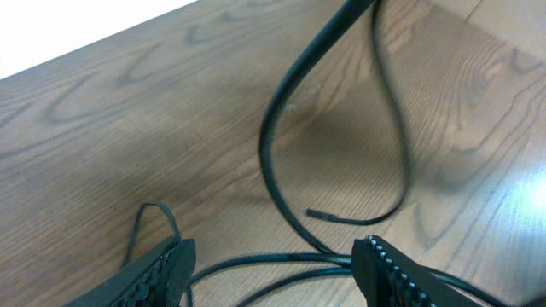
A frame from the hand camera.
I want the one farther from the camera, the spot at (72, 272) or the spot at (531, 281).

The spot at (531, 281).

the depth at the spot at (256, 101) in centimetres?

About 42.4 centimetres.

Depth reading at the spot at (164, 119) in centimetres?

About 38.2 centimetres.

